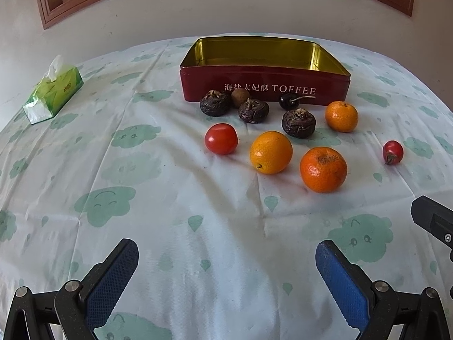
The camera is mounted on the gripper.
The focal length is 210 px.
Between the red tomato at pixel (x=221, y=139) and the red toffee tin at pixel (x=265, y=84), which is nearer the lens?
The closer one is the red tomato.
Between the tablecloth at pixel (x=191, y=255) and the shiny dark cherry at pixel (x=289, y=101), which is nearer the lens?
The closer one is the tablecloth.
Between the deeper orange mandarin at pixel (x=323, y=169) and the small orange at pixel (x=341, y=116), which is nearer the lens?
The closer one is the deeper orange mandarin.
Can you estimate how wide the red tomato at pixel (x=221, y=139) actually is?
3.2cm
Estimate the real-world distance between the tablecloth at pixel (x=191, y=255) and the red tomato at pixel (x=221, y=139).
Just about 10.5cm.
